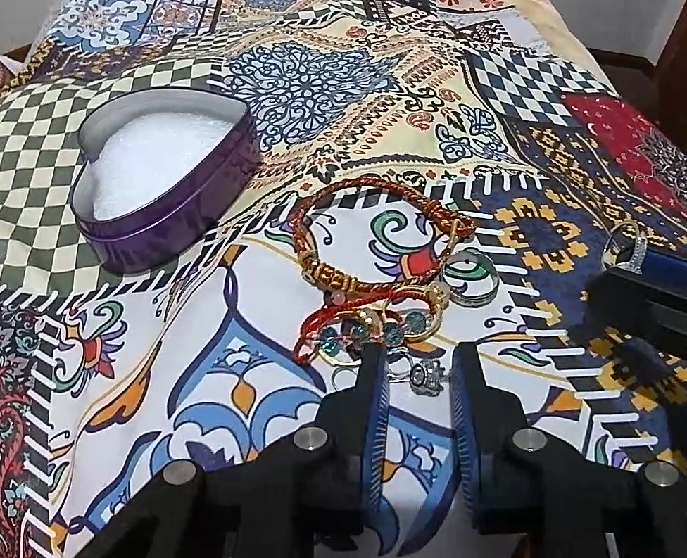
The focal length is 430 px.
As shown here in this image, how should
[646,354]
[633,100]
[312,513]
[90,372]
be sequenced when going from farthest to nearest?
[633,100], [90,372], [646,354], [312,513]

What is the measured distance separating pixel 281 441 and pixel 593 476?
6.1cm

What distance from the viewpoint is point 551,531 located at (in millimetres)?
54

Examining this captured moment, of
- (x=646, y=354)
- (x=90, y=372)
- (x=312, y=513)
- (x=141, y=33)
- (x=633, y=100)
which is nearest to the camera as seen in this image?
(x=312, y=513)

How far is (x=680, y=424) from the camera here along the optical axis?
97 mm

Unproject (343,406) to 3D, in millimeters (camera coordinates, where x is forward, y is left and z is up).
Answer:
(95, 1, -29)

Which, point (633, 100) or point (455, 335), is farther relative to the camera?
point (633, 100)

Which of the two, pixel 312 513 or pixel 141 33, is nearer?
pixel 312 513

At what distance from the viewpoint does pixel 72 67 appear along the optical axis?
0.291 metres

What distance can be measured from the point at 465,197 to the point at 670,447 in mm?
131

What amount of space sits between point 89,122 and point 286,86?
0.419ft

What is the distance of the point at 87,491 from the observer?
0.106m

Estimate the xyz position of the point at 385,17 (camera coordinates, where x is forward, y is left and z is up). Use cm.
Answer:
(39.0, -3.4, 27.0)

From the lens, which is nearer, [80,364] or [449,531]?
[449,531]

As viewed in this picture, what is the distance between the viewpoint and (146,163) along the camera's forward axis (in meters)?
0.197

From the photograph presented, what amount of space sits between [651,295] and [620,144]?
23.0cm

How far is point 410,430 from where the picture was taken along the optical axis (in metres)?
0.116

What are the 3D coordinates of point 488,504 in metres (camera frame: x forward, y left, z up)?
(0.066, -0.024, -0.041)

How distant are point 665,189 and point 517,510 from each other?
28.3 centimetres

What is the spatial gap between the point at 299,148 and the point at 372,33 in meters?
0.165

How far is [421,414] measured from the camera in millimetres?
119

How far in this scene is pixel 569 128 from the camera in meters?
0.266

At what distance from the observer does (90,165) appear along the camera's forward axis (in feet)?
0.626
